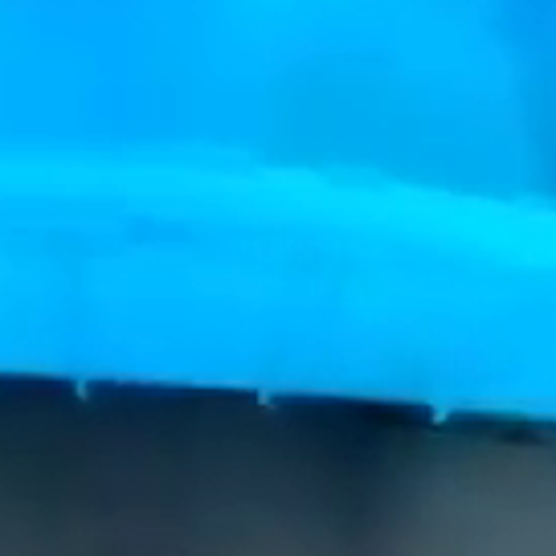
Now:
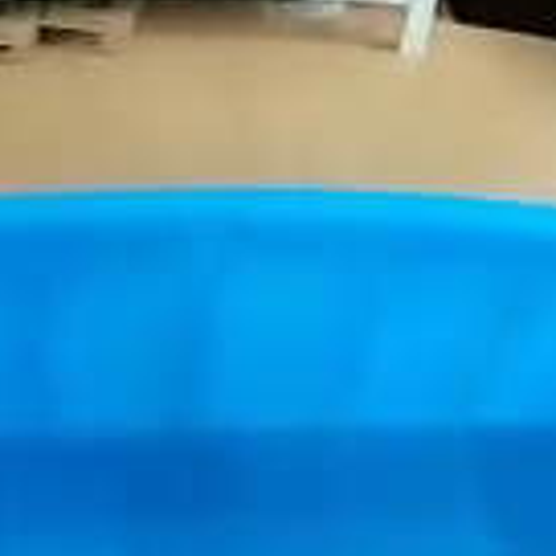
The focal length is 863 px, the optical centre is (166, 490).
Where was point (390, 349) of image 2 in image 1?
out of view
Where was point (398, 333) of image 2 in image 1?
out of view
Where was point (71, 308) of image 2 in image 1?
out of view
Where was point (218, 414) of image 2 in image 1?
out of view
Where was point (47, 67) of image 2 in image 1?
out of view
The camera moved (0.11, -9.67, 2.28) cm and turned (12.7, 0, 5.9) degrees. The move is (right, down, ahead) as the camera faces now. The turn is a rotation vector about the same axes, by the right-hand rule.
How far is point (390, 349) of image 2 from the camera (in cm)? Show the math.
Match in image 1: out of view, so can't triangulate
Depth by eye: about 18.0 cm
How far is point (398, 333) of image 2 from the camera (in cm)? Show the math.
Match in image 1: out of view, so can't triangulate
Depth by eye: about 17.6 cm
